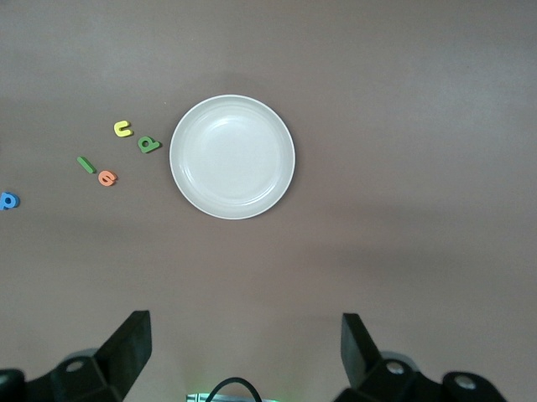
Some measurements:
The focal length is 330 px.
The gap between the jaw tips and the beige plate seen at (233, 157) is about 397 mm.
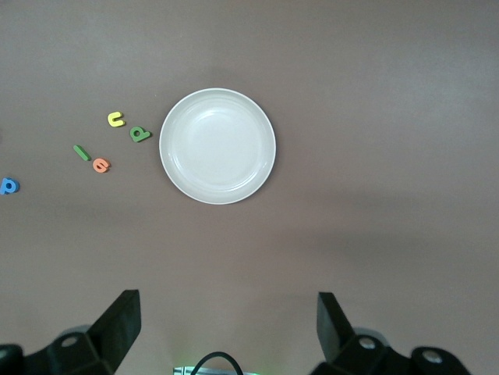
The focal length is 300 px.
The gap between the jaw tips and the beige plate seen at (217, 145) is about 397 mm.
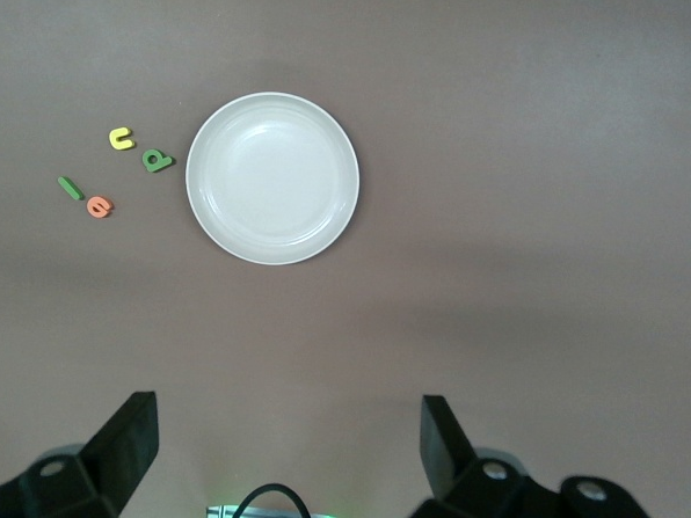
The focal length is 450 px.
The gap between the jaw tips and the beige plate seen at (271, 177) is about 397 mm.
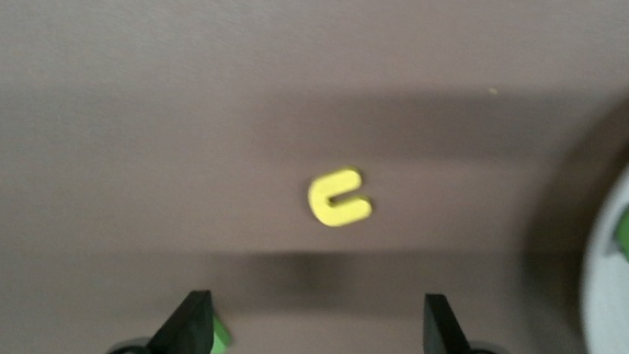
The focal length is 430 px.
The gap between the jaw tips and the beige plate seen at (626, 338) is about 151 mm.
